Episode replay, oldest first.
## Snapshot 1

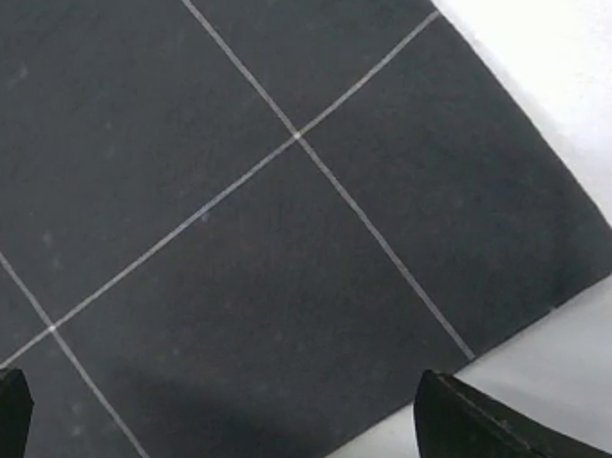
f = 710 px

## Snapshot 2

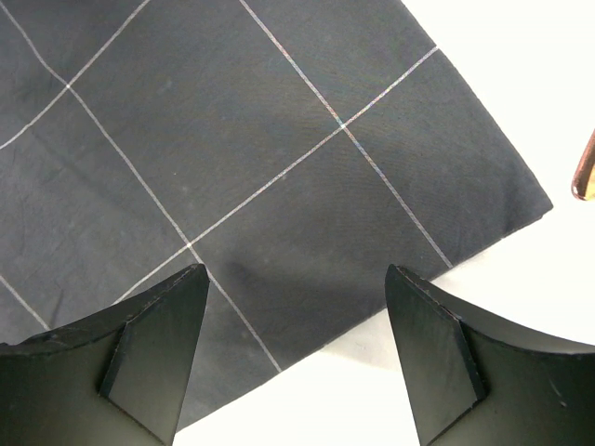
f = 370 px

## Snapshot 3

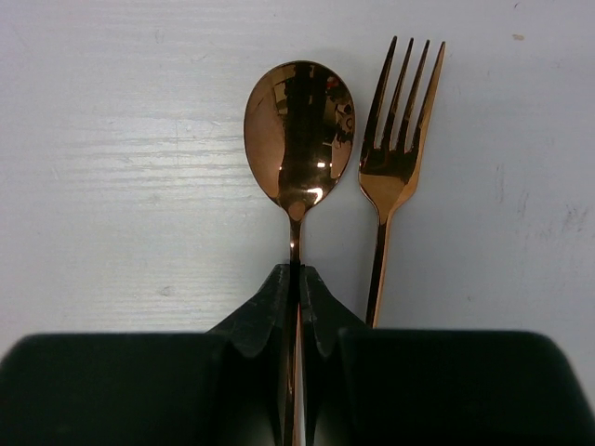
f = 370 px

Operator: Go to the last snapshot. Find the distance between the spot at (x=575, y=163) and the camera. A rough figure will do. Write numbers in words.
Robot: fourteen centimetres
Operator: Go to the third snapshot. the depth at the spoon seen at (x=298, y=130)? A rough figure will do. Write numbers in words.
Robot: twelve centimetres
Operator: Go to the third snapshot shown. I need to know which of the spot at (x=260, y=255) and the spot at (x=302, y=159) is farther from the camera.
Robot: the spot at (x=260, y=255)
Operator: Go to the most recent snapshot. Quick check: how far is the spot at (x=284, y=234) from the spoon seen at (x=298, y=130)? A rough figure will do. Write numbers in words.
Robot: four centimetres
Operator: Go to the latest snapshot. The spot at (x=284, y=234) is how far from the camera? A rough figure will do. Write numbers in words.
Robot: fifteen centimetres
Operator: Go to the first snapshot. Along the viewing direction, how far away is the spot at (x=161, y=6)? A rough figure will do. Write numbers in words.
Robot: twenty centimetres
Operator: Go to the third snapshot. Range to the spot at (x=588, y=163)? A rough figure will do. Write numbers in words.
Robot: fourteen centimetres
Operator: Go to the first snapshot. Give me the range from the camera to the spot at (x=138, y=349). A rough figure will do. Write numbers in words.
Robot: twenty centimetres
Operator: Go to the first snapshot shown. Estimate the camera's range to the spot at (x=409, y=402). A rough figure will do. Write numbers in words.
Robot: nineteen centimetres
